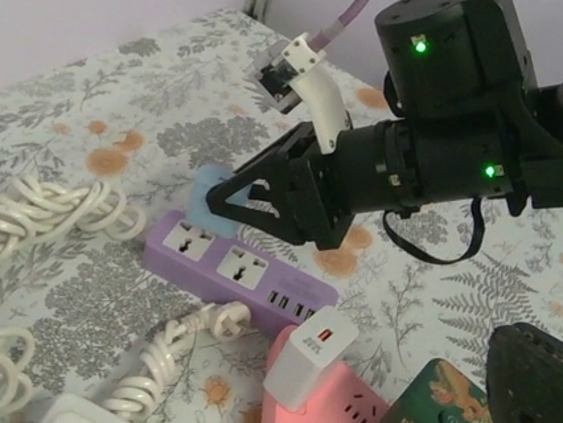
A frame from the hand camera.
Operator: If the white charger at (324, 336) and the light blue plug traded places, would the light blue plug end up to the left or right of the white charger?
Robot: Right.
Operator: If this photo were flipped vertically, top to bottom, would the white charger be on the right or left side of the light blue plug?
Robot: Right.
